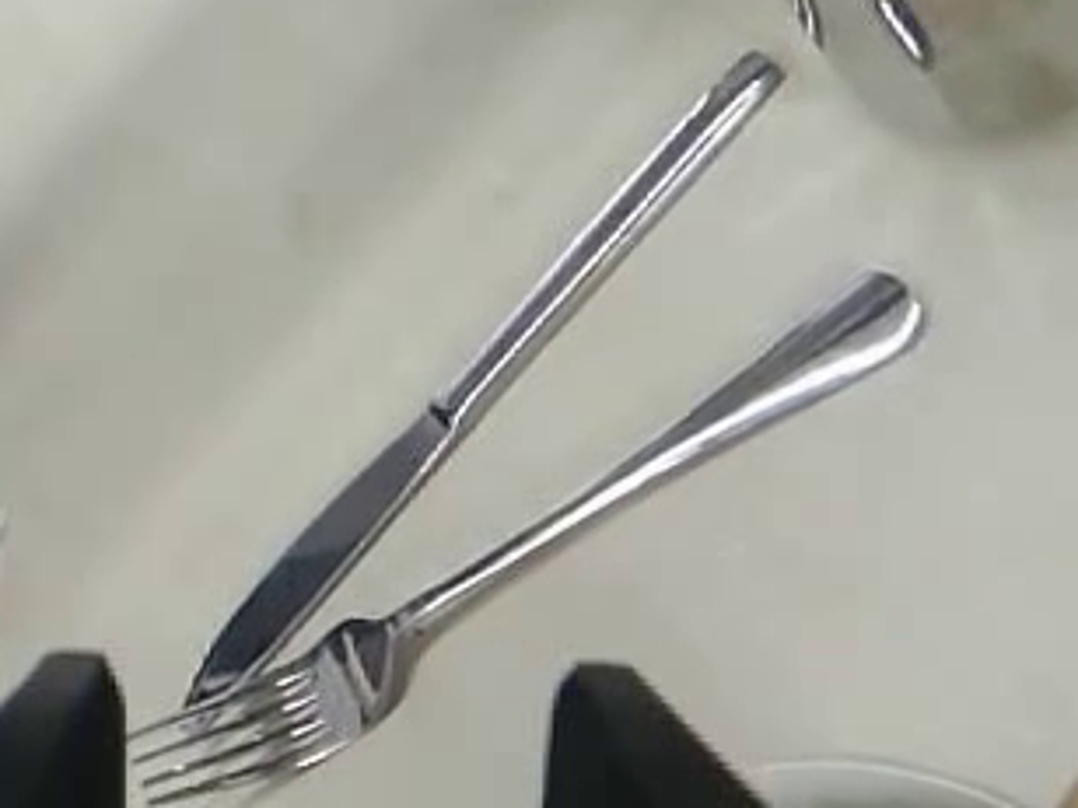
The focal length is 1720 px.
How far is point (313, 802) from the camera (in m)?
0.397
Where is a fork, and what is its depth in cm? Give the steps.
Pixel: (292, 715)
Edge pixels: (148, 796), (921, 316)
Apparent size = sqrt((921 - 148)**2 + (796 - 316)**2) = 910 px
Real size ~ 21.3 cm
Distance = focal length * real size / apparent size = 1720 * 21.3 / 910 = 40.3 cm
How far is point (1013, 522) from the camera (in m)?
0.332
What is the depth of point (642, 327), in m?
0.394
